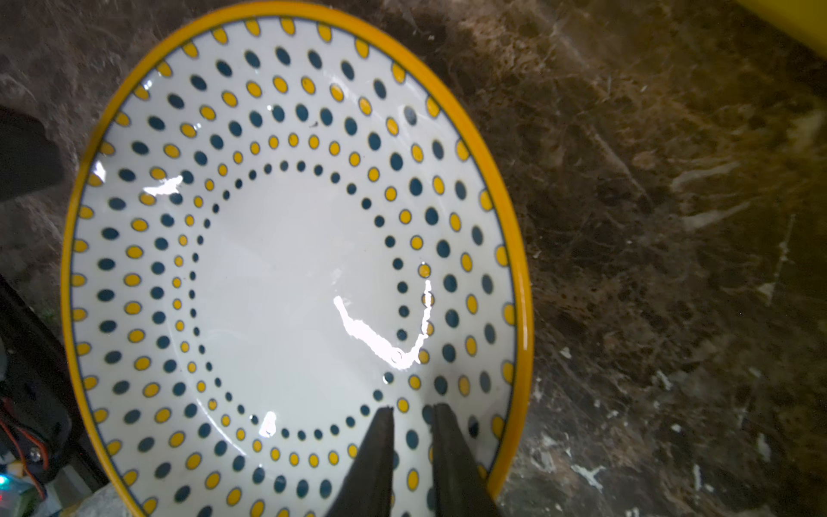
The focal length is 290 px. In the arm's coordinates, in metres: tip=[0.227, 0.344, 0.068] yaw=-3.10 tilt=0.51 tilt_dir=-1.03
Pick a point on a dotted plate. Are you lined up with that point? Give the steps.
Dotted plate: at (297, 272)
Going straight down, the gripper lands at: (424, 389)
Error right in the picture ≈ -0.058 m
Error up in the picture ≈ 0.043 m
Picture right, in the arm's axes = (cos(yaw), sin(yaw)) = (cos(-3.10), sin(-3.10)) = (-0.999, -0.042)
Picture up, in the arm's axes = (-sin(yaw), cos(yaw)) = (0.042, -0.999)
Move = error right * picture right + error up * picture up = -0.058 * (-0.999, -0.042) + 0.043 * (0.042, -0.999) = (0.060, -0.041) m
New position = tip + move = (0.227, 0.344) + (0.060, -0.041) = (0.287, 0.303) m
Distance to move = sqrt(0.060^2 + (-0.041)^2) = 0.073 m
Lined up (within 0.02 m)? 0.073 >= 0.02, so no
